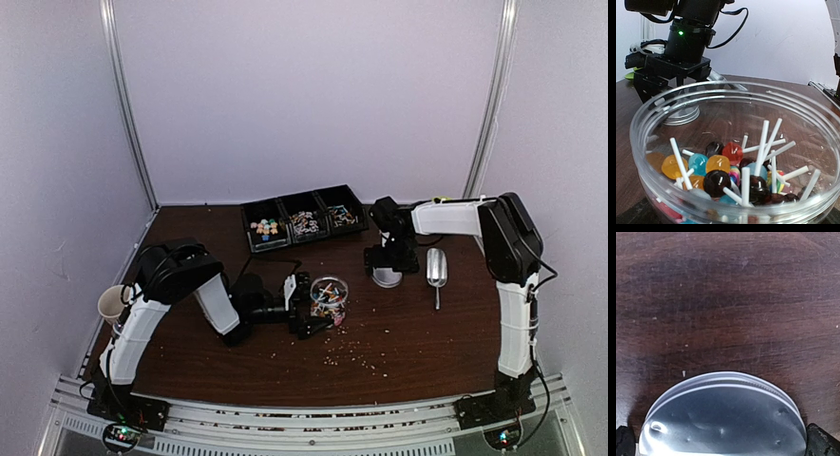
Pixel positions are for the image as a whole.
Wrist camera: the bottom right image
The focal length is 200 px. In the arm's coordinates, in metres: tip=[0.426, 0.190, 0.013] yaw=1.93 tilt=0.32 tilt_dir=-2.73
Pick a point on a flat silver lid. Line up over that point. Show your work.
Flat silver lid: pixel (723, 429)
Spot straight below the gripper: (717, 439)
Offset right in the image: about 0.003 m
Offset up in the image: about 0.015 m
Image right, in the arm's axes = (cos(yaw), sin(yaw)) = (cos(1.93), sin(1.93)) = (-0.352, 0.936)
Image up, in the arm's axes = (-sin(yaw), cos(yaw)) = (-0.936, -0.352)
Move = offset right * image right + offset up * image up = 0.003 * (-0.352, 0.936) + 0.015 * (-0.936, -0.352) = (-0.015, -0.002) m
Target = tip + move = (0.426, 0.190) + (-0.015, -0.002) = (0.411, 0.188) m
Distance to move = sqrt((-0.015)^2 + (-0.002)^2) = 0.015 m
Lined up to begin with (within 0.02 m)? 0.015 < 0.02, so yes
